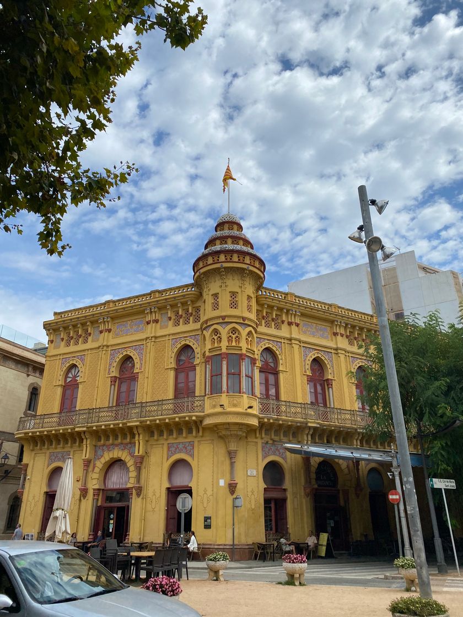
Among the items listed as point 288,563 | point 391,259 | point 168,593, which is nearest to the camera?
point 168,593

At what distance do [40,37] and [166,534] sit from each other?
21253mm

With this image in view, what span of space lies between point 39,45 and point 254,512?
20.5 meters

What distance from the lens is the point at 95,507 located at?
24.4 meters

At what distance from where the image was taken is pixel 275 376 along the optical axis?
25.8 metres

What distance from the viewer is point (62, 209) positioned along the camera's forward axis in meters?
7.83

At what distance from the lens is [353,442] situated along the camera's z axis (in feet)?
85.0

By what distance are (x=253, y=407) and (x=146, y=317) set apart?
8434mm

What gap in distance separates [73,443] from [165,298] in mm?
9173

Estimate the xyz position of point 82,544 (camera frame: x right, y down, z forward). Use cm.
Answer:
(-546, 864, 1803)

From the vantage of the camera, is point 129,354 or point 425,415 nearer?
point 425,415

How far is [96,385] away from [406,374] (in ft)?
53.9

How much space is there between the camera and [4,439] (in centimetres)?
3170

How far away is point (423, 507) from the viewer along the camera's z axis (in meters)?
27.0

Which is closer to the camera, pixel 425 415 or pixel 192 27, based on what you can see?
pixel 192 27

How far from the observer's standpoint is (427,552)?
78.4 ft

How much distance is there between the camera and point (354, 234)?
11.1 metres

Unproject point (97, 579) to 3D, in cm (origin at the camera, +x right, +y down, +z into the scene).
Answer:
(-156, 316, 573)

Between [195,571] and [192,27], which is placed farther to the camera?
[195,571]

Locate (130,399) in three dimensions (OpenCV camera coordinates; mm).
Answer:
(-5416, 4884, 26344)

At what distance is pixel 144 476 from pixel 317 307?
13169 millimetres

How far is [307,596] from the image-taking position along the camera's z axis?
11188 millimetres

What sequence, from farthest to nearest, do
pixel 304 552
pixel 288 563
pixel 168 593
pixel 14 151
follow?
pixel 304 552 → pixel 288 563 → pixel 168 593 → pixel 14 151
